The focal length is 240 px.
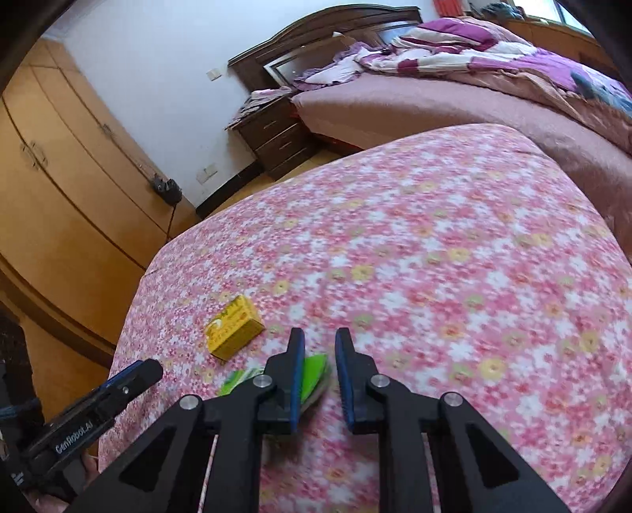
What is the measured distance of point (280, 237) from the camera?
0.209 meters

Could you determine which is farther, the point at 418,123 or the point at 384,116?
the point at 384,116

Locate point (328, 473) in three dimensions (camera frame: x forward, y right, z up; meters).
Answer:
(0.087, 0.005, -0.095)

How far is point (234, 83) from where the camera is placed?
1.337 meters

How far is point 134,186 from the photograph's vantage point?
3.218ft

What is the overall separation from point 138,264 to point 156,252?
173 mm

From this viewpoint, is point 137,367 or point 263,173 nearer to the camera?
point 137,367

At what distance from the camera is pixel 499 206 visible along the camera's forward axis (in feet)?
0.411

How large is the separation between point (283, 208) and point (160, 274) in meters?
0.218

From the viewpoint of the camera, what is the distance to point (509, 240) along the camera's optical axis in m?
0.110

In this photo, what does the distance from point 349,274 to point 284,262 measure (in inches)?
2.28

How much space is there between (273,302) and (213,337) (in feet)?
0.163

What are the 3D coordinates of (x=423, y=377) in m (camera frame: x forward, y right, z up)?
(0.097, 0.049, -0.048)

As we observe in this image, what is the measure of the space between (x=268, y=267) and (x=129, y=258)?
833 millimetres

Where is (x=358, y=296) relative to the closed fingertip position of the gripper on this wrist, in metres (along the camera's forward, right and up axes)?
(0.010, 0.023, 0.024)

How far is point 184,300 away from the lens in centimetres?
22.9

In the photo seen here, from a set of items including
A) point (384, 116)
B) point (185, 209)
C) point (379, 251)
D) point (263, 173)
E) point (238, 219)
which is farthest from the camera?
point (263, 173)

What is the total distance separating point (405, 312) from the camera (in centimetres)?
12.0

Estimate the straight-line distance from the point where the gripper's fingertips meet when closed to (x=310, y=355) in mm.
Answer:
10

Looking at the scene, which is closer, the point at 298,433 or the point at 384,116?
the point at 298,433

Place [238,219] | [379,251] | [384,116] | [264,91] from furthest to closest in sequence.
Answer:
[264,91]
[384,116]
[238,219]
[379,251]

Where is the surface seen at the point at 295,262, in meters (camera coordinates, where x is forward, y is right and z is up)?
(0.180, -0.016, 0.009)

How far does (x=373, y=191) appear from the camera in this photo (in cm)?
18.8

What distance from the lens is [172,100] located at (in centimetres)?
120.8

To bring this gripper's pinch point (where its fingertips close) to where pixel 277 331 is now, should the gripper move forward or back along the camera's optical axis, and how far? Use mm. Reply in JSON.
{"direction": "forward", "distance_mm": 22}

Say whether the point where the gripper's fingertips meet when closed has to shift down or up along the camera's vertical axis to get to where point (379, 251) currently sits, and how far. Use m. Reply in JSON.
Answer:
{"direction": "up", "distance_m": 0.051}

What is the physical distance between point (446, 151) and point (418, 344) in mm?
177
